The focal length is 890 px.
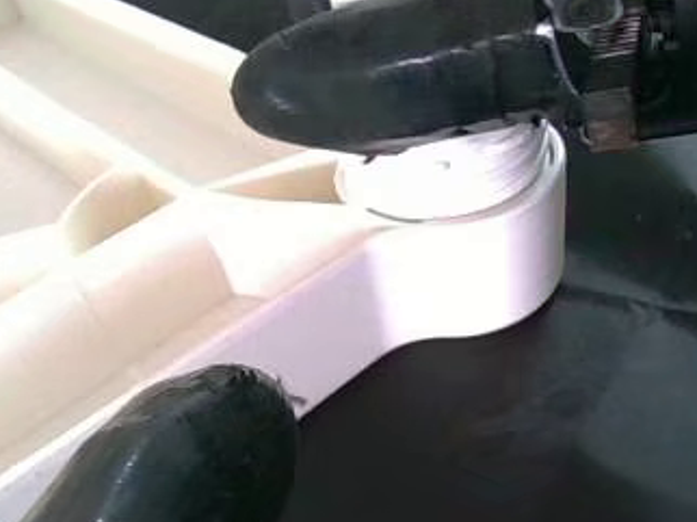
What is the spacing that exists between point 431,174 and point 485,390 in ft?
0.167

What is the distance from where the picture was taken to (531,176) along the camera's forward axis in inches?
7.31

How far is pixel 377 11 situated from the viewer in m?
0.161

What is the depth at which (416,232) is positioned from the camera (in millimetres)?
184

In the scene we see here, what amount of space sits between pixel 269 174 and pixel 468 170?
0.050 meters

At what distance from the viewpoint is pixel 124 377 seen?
18.4cm

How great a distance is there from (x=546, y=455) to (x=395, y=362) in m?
0.045

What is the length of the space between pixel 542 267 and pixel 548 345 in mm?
18

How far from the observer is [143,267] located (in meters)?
0.183

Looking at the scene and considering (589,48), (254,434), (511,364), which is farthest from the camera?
(511,364)

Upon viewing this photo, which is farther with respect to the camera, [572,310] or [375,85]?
[572,310]

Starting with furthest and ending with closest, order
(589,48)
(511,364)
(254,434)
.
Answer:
1. (511,364)
2. (589,48)
3. (254,434)

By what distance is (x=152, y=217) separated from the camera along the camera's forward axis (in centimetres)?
18.8

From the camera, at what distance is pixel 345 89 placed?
164mm

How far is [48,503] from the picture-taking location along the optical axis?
0.229 ft

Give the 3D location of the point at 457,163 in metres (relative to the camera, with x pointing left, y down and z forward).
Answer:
(-0.022, -0.019, 0.174)

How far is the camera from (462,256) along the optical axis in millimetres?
188

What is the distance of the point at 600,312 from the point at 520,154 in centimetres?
5.1

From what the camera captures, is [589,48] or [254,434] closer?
[254,434]

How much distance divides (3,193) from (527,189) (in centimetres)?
17.0

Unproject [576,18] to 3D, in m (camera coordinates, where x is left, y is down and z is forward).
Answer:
(-0.037, -0.038, 0.140)

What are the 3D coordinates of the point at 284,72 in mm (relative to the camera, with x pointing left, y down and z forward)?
(11, -35, 172)

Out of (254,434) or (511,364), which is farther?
(511,364)
